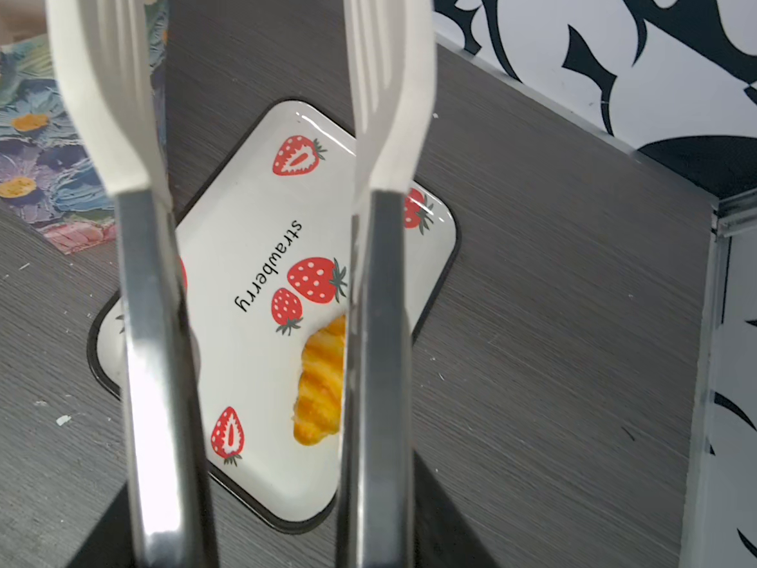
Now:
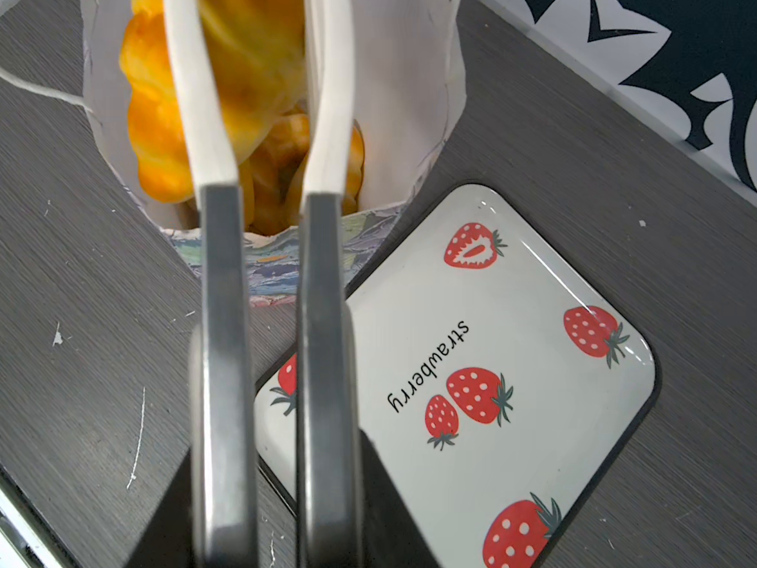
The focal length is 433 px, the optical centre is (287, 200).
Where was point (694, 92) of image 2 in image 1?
[457, 4]
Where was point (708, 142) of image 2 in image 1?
[478, 46]
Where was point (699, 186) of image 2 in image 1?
[477, 82]
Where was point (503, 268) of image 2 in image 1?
[326, 169]
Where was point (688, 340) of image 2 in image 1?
[481, 202]
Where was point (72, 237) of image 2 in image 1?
out of view
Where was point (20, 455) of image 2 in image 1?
out of view
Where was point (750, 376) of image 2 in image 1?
[528, 220]
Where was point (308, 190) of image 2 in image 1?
moved
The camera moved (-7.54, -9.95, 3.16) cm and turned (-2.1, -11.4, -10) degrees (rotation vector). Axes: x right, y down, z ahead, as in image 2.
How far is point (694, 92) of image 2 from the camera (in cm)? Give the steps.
Match in image 1: (457, 4)
Lens distortion: small, but non-square pixels can throw off triangulation
Depth ≈ 45.7 cm
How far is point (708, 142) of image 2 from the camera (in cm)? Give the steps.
Match in image 1: (478, 46)
Lens distortion: small, but non-square pixels can throw off triangulation
Depth ≈ 48.0 cm
